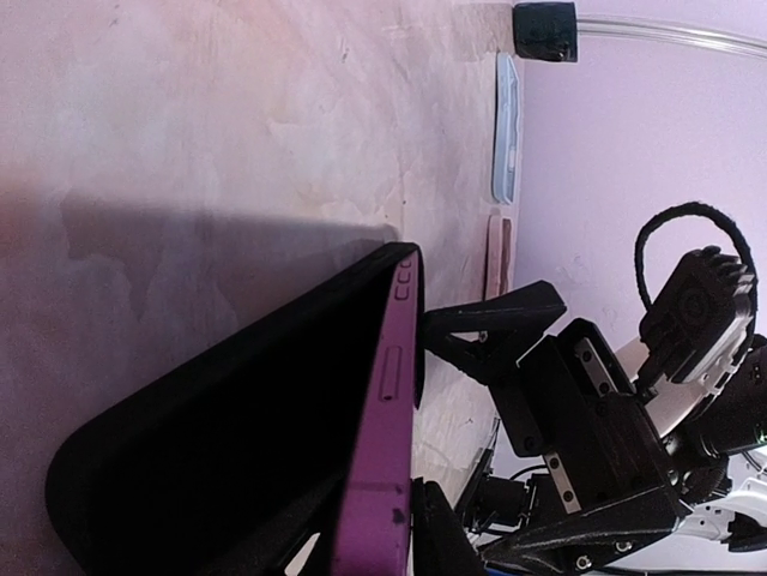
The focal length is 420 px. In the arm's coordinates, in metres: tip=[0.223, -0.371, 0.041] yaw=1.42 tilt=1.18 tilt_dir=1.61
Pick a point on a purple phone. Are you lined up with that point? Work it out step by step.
Purple phone: pixel (381, 504)
Where the gripper would land if it went straight down: (302, 472)
Offset right in the image ≈ -0.025 m (measured parallel to the ground, though from here the point appears right of the landing spot)
Offset up in the image ≈ 0.024 m (measured parallel to the ground, though from here the point appears below the landing spot)
Image right, in the arm's axes = (cos(yaw), sin(yaw)) = (cos(1.42), sin(1.42)) = (0.150, 0.989)
Image up, in the arm's axes = (-sin(yaw), cos(yaw)) = (-0.989, 0.150)
Move = offset right · image right + offset up · image up = -0.025 · (0.150, 0.989) + 0.024 · (-0.989, 0.150) = (-0.027, -0.021) m
New position = tip + move = (0.223, -0.371) + (-0.027, -0.021) = (0.196, -0.392) m
Distance to move = √((-0.027)² + (-0.021)²) = 0.034 m
Lined up (within 0.02 m)? 0.034 ≥ 0.02, so no
